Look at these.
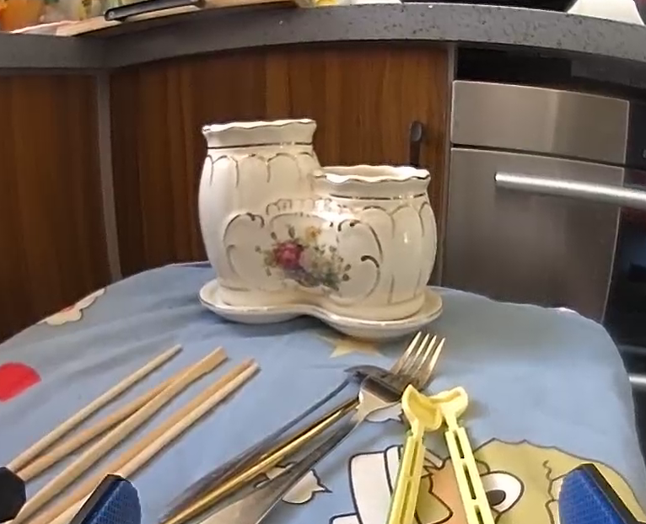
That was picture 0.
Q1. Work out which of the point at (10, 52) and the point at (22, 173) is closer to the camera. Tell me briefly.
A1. The closer one is the point at (10, 52).

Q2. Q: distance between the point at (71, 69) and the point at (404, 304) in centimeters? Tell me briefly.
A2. Around 53.2 cm, point to point.

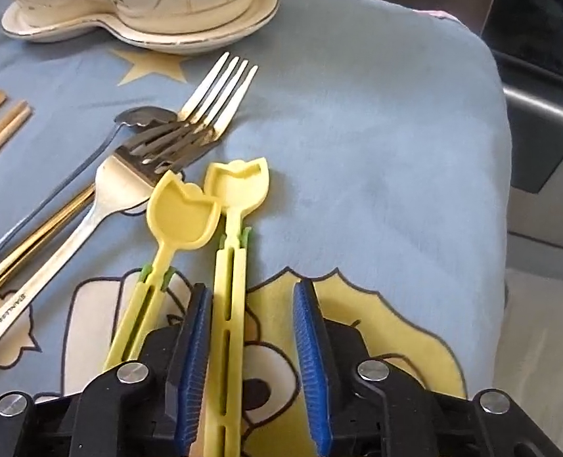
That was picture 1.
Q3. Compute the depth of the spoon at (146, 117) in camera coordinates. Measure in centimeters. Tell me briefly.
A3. Around 16.8 cm.

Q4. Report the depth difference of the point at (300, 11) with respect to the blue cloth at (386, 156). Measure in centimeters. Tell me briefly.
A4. The gap is 5.6 cm.

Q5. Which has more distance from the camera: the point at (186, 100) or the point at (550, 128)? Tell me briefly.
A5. I think the point at (550, 128).

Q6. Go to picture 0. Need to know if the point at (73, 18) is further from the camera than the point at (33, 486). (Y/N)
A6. Y

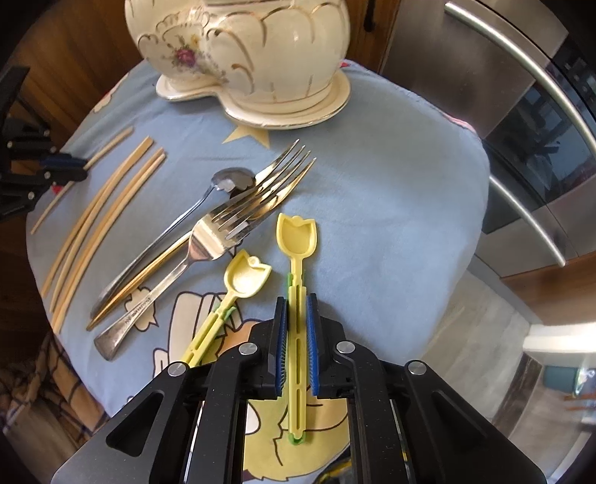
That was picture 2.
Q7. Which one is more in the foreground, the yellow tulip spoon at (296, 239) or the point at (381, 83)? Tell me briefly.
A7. The yellow tulip spoon at (296, 239) is nearer the lens.

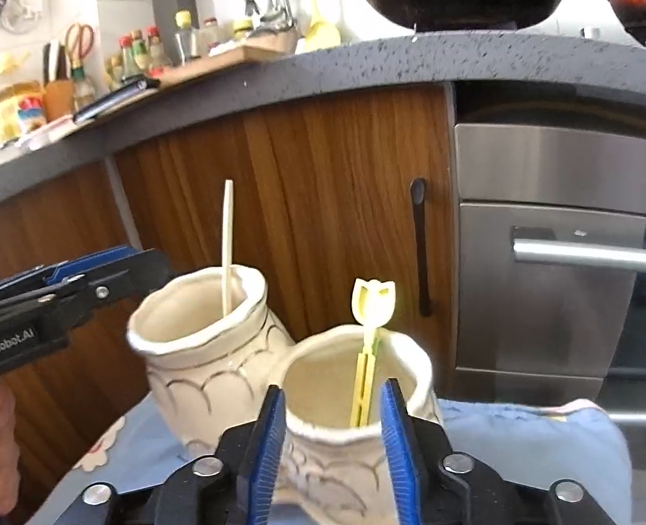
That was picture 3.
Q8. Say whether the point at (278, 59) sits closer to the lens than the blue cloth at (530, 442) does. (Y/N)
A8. N

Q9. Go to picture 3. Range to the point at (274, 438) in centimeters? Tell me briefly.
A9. That's 9.0 cm.

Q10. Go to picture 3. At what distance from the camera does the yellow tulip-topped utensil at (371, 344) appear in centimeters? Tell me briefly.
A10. Its depth is about 19.5 cm.

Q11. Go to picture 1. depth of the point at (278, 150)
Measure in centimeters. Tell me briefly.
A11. 16.7 cm.

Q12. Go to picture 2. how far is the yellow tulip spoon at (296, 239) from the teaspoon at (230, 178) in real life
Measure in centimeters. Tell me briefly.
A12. Roughly 5.9 cm.

